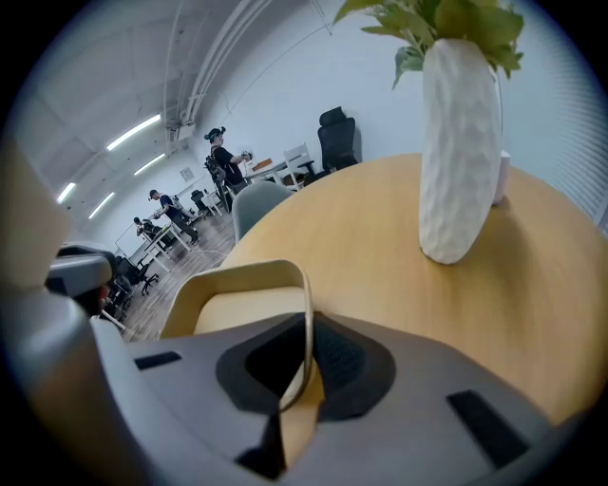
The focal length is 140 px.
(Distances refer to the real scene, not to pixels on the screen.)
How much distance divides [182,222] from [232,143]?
7.394 ft

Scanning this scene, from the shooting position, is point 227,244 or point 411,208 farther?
point 227,244

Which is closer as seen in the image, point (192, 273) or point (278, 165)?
point (278, 165)

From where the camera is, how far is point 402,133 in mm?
1128

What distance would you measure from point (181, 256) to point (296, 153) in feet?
11.222

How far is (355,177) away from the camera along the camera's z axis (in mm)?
408

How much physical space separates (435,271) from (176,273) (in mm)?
3491

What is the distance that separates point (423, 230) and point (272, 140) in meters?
2.895

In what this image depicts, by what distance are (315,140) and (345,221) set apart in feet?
6.997

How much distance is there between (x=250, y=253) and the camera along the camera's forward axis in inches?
11.40

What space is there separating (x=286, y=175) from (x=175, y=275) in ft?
9.269

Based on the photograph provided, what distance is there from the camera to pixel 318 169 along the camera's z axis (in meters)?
2.177

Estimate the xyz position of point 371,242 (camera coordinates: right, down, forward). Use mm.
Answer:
(94, 1, 198)

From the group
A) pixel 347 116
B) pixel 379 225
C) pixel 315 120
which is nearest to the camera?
pixel 379 225

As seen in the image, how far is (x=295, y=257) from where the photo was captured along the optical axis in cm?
23.3

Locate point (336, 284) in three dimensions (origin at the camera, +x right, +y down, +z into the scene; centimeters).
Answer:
(3.6, 5.2, 16.9)

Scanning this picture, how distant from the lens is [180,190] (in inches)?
162.37

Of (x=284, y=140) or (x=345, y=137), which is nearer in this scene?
(x=345, y=137)

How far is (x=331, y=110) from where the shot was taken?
131.1cm

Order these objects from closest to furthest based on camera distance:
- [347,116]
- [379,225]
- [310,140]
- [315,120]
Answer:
1. [379,225]
2. [347,116]
3. [315,120]
4. [310,140]

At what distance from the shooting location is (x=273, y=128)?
204.7 centimetres

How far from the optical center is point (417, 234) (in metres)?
0.174

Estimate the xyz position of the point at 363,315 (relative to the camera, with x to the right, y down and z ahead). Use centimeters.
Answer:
(5.7, 7.5, 13.1)
